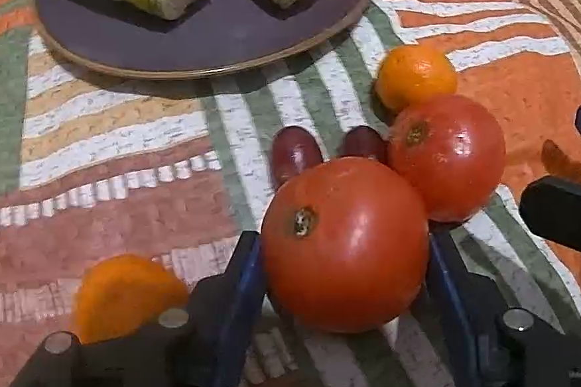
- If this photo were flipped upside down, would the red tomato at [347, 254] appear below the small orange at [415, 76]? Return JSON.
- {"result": "no"}
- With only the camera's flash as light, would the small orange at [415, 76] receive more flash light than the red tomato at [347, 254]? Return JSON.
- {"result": "no"}
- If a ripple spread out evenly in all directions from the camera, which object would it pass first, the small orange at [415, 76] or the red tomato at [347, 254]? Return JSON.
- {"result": "the red tomato"}
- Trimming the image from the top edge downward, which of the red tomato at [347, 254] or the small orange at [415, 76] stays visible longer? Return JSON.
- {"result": "the red tomato"}
